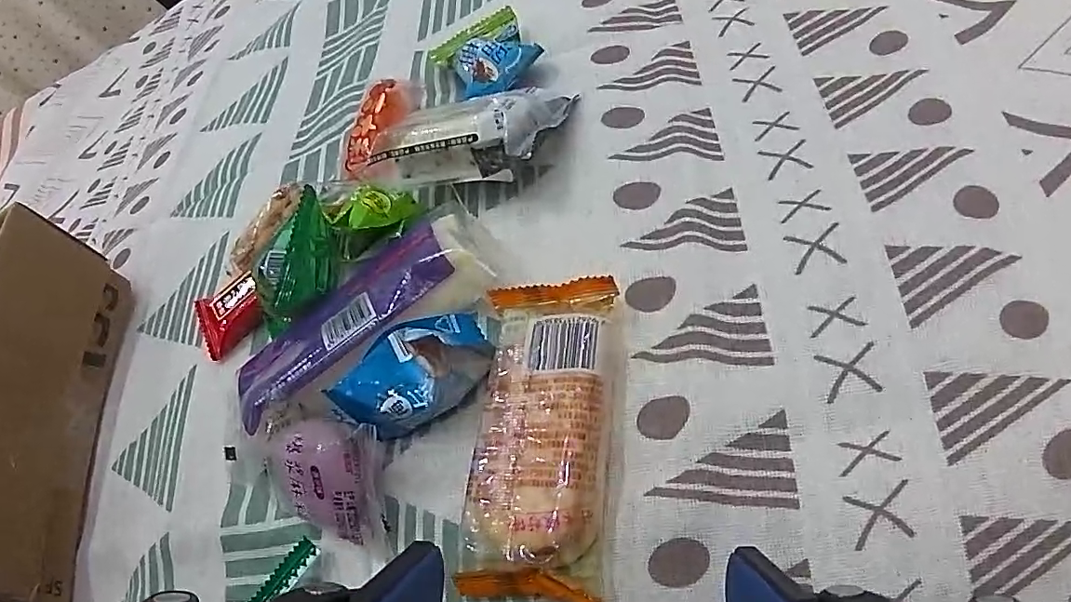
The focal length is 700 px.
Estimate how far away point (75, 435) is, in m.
0.296
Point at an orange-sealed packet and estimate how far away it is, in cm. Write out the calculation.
Pixel: (539, 472)
Edge pixels: (528, 595), (553, 284)
Apparent size = √((553 − 528)² + (595 − 284)²) = 312 px
True size ≈ 9.9 cm
Distance from the camera = focal length × true size ÷ apparent size = 700 × 9.9 ÷ 312 = 22.2 cm
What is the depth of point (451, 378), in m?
0.229
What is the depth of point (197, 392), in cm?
29.6
